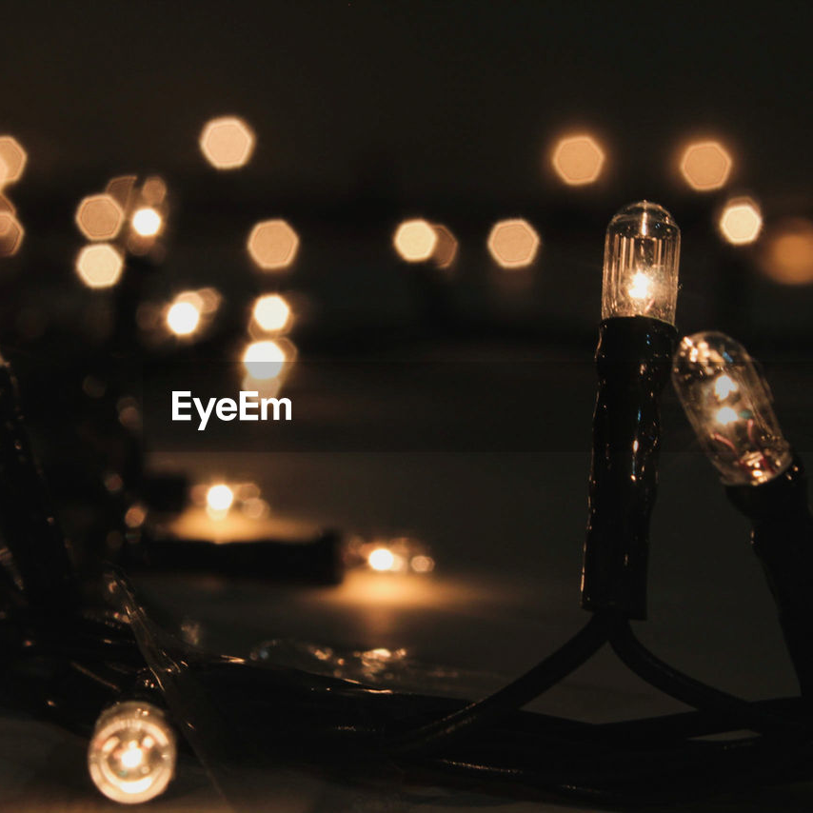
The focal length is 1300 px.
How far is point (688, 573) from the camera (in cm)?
15.3
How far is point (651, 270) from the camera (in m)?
0.107
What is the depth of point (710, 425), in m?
0.103
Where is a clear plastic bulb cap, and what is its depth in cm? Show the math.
Location: (729, 408)
Edge pixels: (694, 334), (764, 482)
Apparent span = sqrt((764 - 694)^2 + (482 - 334)^2) = 164 px
True span: about 1.3 cm
Depth = focal length * true span / apparent span = 1300 * 1.3 / 164 = 10.3 cm
